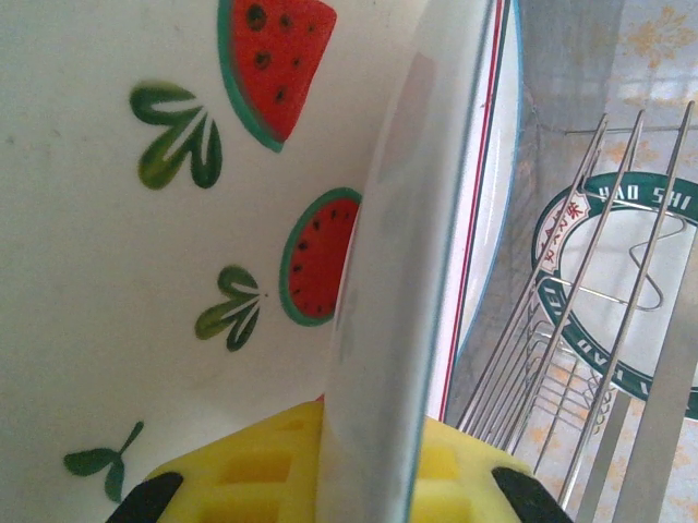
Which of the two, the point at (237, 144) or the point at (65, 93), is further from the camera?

The point at (237, 144).

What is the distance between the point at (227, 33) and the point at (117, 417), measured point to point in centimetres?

7.7 centimeters.

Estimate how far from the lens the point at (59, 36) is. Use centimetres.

6.1 centimeters.

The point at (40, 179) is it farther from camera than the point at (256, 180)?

No.

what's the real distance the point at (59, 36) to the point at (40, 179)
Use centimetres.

2.1 centimeters.

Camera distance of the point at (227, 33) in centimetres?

8.1 centimeters.

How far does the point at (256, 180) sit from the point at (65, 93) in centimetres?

4.0 centimeters.

